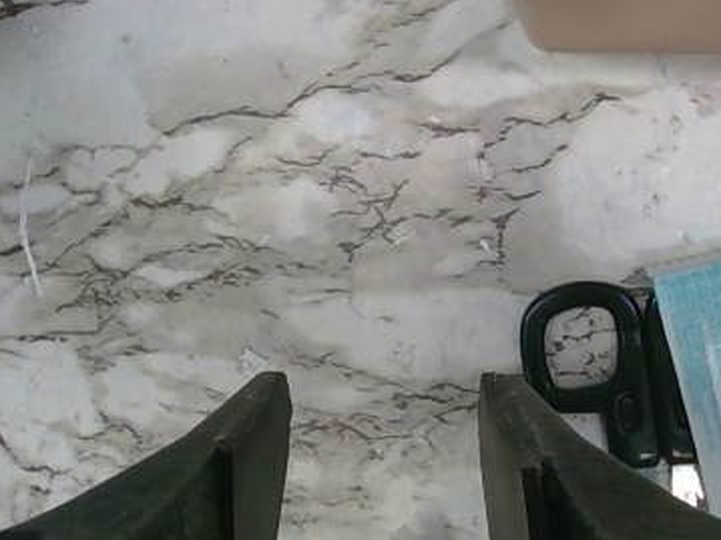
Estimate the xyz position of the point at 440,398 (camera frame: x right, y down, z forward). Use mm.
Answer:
(21, 34, 209)

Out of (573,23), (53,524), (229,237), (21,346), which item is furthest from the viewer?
(21,346)

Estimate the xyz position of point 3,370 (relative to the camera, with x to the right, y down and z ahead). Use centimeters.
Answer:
(-10.9, 3.1, 24.9)

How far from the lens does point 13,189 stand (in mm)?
245

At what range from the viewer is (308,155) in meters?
0.217

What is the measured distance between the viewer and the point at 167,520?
0.267 ft

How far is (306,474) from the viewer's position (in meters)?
0.221

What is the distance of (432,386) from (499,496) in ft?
0.318

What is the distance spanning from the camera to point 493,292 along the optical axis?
0.667 ft

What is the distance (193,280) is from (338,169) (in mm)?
53

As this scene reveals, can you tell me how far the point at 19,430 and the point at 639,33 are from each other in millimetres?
209

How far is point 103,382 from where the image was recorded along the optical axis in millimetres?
239

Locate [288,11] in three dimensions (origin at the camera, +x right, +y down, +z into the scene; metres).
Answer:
(-0.019, -0.070, 0.216)

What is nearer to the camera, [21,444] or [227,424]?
[227,424]

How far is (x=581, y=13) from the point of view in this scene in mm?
160

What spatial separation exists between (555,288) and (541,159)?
0.033 metres

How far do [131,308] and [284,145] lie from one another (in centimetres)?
6.6

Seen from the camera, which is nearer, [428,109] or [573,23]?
[573,23]

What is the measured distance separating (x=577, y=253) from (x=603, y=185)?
18mm

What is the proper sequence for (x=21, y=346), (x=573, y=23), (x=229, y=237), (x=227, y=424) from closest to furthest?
(x=227, y=424)
(x=573, y=23)
(x=229, y=237)
(x=21, y=346)

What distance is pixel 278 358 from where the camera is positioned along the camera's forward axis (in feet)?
0.728

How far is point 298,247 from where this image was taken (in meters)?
0.219

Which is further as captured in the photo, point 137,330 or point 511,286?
point 137,330
